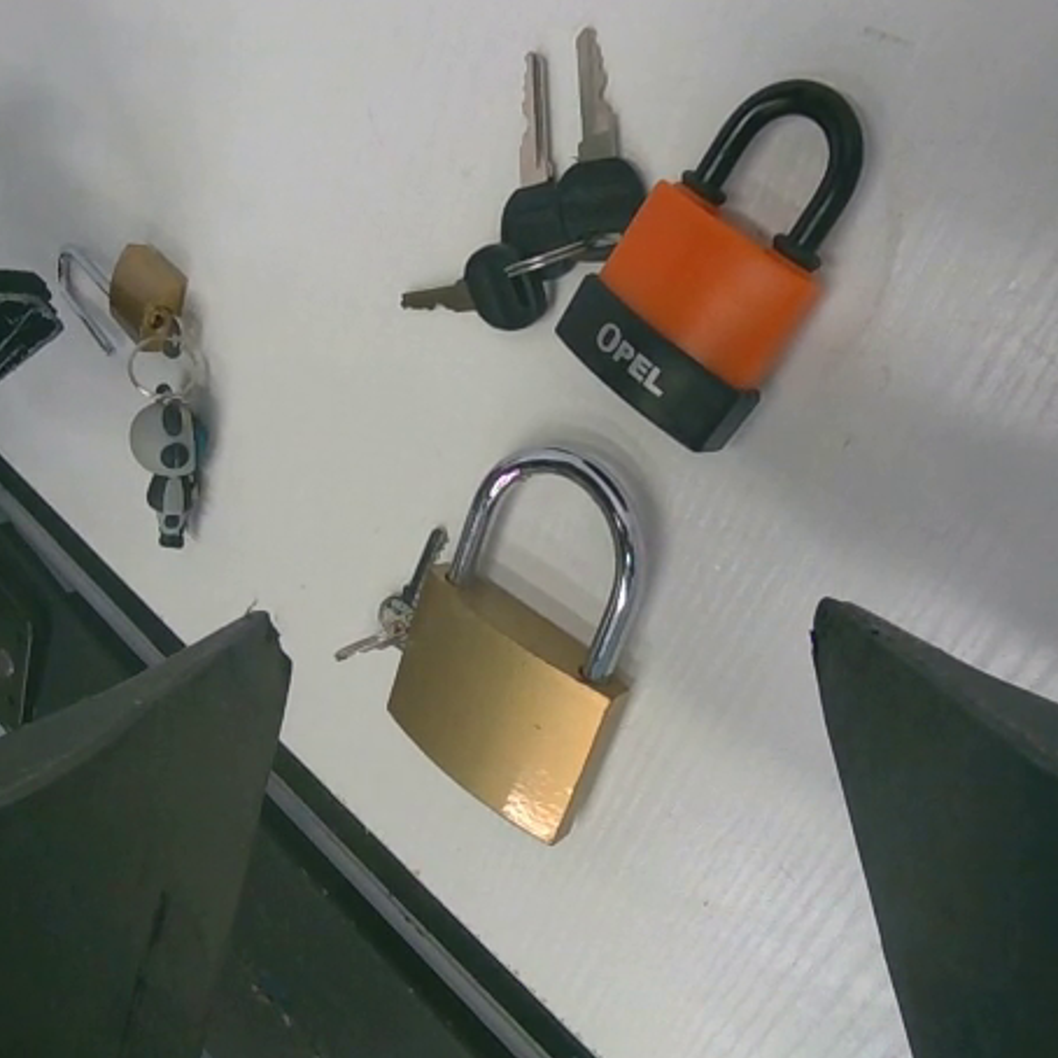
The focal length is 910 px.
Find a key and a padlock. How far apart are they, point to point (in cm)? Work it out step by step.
Key: pixel (604, 189), depth ≈ 20.9 cm
Padlock: pixel (690, 313), depth ≈ 18.6 cm
Gap in the image plane ≈ 3.7 cm
Depth gap = 20.9 - 18.6 = 2.3 cm
Distance = sqrt(gap in the image plane^2 + depth gap^2) = sqrt(3.7^2 + 2.3^2) = 4.4 cm
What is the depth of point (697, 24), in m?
0.197
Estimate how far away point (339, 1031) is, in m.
0.332
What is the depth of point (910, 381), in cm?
18.3
